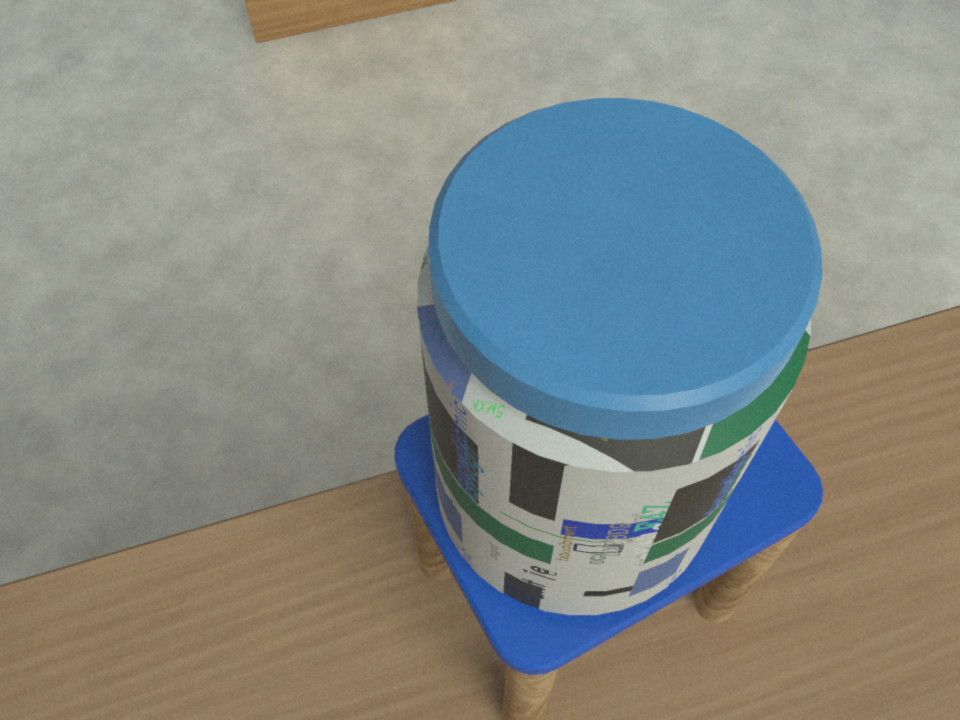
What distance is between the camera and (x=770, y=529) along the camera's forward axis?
27.5 centimetres

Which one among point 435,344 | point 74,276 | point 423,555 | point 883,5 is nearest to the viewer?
point 435,344

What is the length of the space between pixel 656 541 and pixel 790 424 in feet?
0.758

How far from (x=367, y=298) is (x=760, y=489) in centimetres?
94.7

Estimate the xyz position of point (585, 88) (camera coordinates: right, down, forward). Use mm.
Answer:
(155, -399, 1383)

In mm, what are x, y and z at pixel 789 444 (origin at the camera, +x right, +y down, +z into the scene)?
(95, 26, 289)

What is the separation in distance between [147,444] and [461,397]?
98.9 centimetres

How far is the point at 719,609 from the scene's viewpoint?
0.360 metres

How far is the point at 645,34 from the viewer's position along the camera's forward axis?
144.2 cm

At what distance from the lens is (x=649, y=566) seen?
8.99 inches

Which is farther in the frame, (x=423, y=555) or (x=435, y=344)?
(x=423, y=555)

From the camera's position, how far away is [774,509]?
0.913 feet

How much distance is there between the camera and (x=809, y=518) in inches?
10.94

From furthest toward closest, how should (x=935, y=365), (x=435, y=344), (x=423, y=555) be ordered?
(x=935, y=365)
(x=423, y=555)
(x=435, y=344)

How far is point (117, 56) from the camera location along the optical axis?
1421mm

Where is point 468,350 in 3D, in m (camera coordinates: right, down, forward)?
(-0.002, -0.002, 0.171)

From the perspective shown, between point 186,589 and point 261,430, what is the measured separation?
0.729 m

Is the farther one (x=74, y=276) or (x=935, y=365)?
(x=74, y=276)

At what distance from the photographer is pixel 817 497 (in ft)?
0.919

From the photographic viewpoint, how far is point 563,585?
0.773 feet

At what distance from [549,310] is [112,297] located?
1.135 meters

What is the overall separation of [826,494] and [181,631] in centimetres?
27.3

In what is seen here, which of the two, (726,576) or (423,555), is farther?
(423,555)
